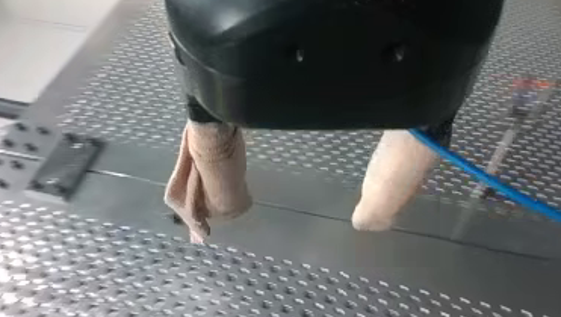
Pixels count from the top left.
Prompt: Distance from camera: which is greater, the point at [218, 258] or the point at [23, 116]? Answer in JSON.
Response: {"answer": "point at [23, 116]"}

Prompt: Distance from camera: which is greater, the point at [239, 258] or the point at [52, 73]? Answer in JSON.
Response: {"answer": "point at [52, 73]"}

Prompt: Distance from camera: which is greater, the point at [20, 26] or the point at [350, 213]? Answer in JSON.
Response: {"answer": "point at [20, 26]"}

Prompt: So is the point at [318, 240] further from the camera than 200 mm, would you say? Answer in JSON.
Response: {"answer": true}

